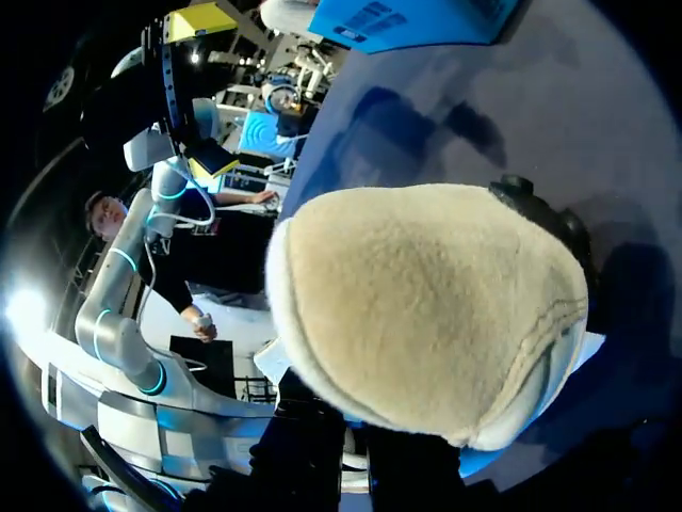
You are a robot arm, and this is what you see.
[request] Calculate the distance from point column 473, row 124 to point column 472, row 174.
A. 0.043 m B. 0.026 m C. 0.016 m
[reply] A
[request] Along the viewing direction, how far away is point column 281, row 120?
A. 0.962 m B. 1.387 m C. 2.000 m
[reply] C
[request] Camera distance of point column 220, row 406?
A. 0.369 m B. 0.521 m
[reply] B
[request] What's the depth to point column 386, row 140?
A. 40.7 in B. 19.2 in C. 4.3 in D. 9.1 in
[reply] D
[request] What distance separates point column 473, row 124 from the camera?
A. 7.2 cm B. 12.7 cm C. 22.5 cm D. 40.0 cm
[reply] B
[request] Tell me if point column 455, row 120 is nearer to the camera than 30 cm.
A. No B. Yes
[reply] B
